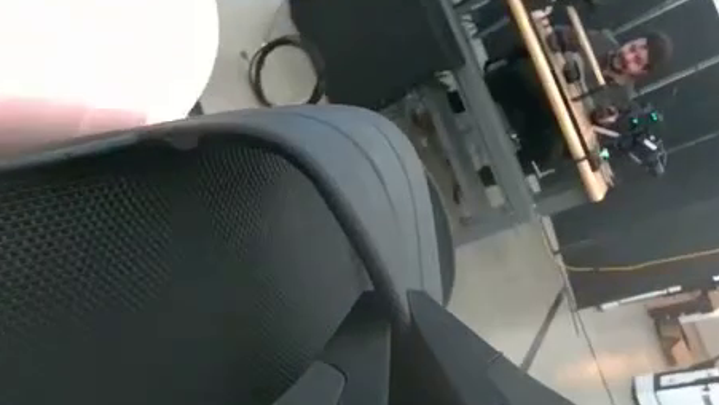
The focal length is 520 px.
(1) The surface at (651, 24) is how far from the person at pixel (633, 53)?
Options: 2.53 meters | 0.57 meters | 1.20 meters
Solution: 1.20 meters
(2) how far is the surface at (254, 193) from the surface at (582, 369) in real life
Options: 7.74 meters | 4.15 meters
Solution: 4.15 meters
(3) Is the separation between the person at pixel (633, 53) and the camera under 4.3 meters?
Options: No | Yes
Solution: Yes
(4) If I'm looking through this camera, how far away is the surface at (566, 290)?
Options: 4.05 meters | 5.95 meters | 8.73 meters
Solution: 4.05 meters
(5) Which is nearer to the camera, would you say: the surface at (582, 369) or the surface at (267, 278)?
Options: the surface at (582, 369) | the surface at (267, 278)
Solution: the surface at (267, 278)
